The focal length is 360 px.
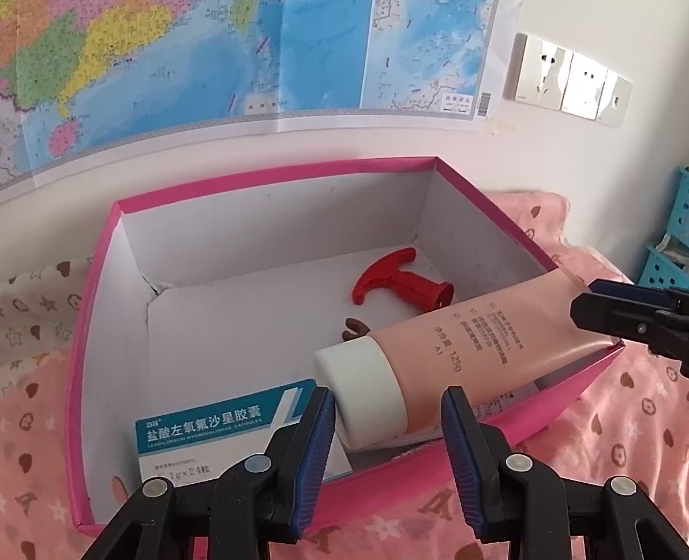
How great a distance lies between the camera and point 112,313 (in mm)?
206

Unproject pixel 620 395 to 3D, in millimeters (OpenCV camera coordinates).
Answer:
(253, 104, 243)

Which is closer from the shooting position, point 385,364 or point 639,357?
point 385,364

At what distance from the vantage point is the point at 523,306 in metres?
0.153

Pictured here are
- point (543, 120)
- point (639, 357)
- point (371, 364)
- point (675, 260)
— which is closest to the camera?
point (371, 364)

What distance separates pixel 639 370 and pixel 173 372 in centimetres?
43.4

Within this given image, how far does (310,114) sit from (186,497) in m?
0.301

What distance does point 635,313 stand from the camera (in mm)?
120

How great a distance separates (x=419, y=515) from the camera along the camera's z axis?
18.4 cm

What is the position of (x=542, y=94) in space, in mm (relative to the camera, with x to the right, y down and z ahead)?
(225, -227, 333)

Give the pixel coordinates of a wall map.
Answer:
(216, 14)

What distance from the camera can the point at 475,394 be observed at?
5.25 inches

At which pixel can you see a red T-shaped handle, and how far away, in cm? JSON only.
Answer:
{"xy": [400, 282], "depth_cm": 31.1}

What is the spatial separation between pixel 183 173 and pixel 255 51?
0.402 feet

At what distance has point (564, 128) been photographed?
0.377 metres

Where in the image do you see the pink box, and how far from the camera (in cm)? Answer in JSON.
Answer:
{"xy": [100, 314], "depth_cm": 18.4}

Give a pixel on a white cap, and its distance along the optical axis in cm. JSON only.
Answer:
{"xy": [362, 391], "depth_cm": 11.9}

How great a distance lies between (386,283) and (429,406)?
20.5cm

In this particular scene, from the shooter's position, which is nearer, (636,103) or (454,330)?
(454,330)

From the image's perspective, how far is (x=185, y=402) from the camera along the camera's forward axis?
9.18 inches

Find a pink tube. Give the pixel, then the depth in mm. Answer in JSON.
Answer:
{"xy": [463, 350], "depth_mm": 136}

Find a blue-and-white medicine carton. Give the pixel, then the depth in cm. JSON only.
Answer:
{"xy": [227, 429], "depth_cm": 17.8}

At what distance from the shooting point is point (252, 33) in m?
0.231
